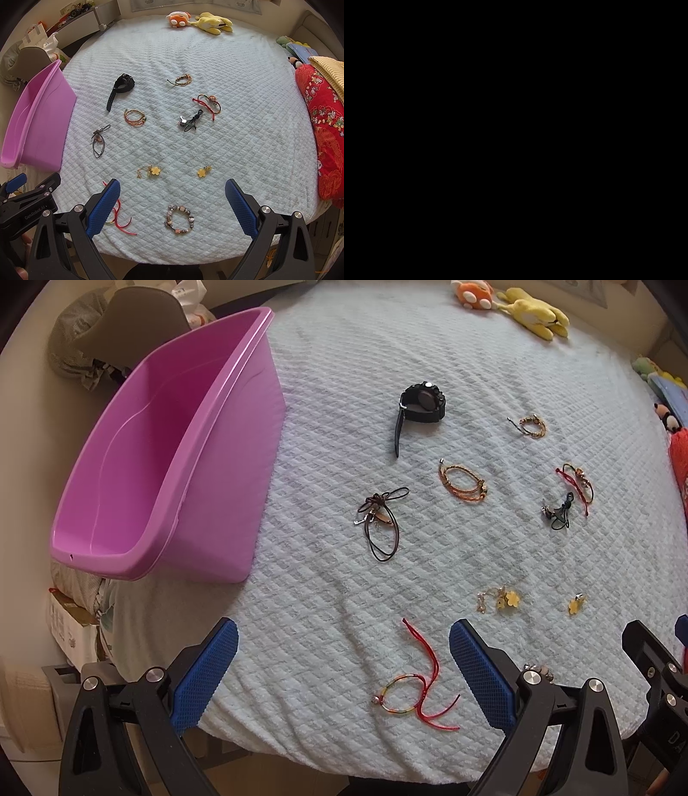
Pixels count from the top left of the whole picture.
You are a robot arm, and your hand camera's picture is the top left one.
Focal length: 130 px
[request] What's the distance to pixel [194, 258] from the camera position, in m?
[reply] Approx. 0.23m.
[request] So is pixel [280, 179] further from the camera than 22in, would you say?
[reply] Nope.
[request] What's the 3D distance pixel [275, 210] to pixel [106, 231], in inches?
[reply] Approx. 18in.
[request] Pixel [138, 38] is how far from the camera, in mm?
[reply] Approx. 517mm.
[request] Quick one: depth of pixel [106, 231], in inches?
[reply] Approx. 10in.
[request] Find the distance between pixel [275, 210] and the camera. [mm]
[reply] Approx. 248mm.
